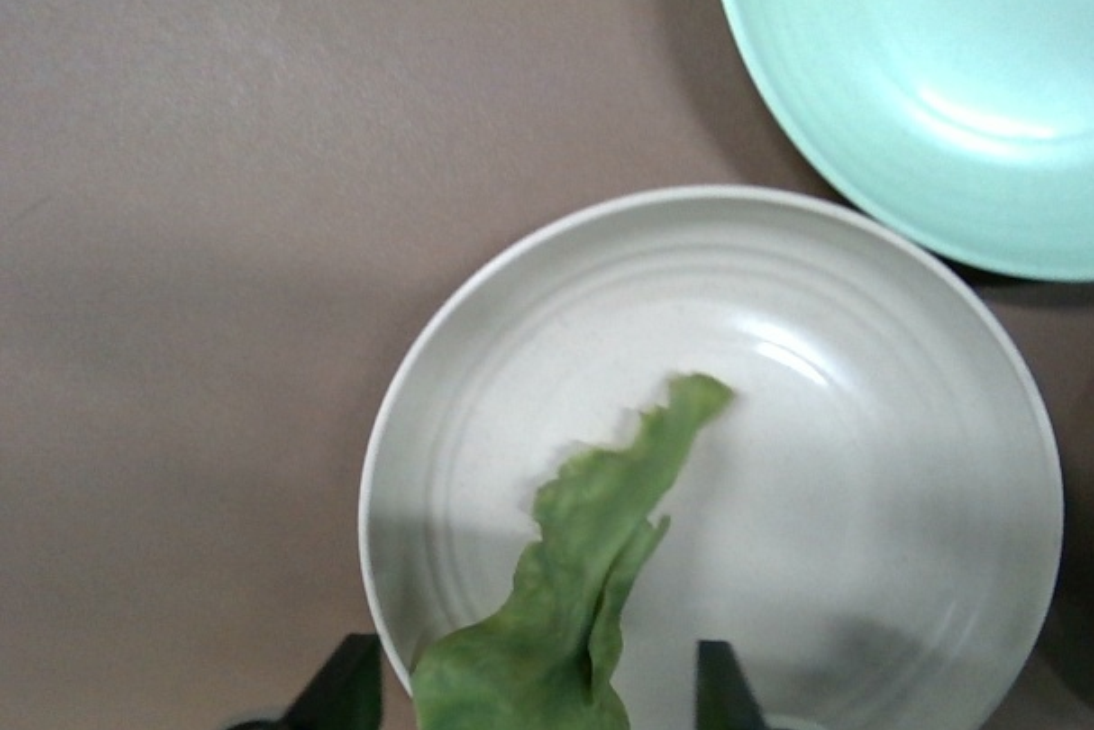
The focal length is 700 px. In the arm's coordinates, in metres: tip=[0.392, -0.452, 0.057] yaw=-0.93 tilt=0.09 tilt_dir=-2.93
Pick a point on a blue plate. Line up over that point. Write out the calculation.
Blue plate: at (975, 112)
Where the gripper would land: (550, 621)
Offset right in the picture ≈ 0.116 m
Offset up in the picture ≈ 0.138 m
Picture right, in the arm's axes = (cos(yaw), sin(yaw)) = (cos(-0.93), sin(-0.93)) = (0.598, -0.802)
Picture up, in the arm's axes = (-sin(yaw), cos(yaw)) = (0.802, 0.598)
Move = offset right × picture right + offset up × picture up = 0.116 × (0.598, -0.802) + 0.138 × (0.802, 0.598) = (0.180, -0.011) m
New position = tip + move = (0.392, -0.452) + (0.180, -0.011) = (0.572, -0.463) m
Length of the move = √(0.180² + (-0.011)²) = 0.180 m
Lined up before the move (within 0.02 m)? 0.180 ≥ 0.02, so no
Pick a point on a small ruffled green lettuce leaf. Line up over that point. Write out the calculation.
Small ruffled green lettuce leaf: at (514, 698)
Where the gripper would land: (550, 621)
Offset right in the picture ≈ -0.011 m
Offset up in the picture ≈ -0.019 m
Picture right, in the arm's axes = (cos(yaw), sin(yaw)) = (cos(-0.93), sin(-0.93)) = (0.598, -0.802)
Picture up, in the arm's axes = (-sin(yaw), cos(yaw)) = (0.802, 0.598)
Move = offset right × picture right + offset up × picture up = -0.011 × (0.598, -0.802) + (-0.019) × (0.802, 0.598) = (-0.022, -0.003) m
New position = tip + move = (0.392, -0.452) + (-0.022, -0.003) = (0.370, -0.455) m
Length of the move = √((-0.022)² + (-0.003)²) = 0.022 m
Lined up before the move (within 0.02 m)? 0.022 ≥ 0.02, so no
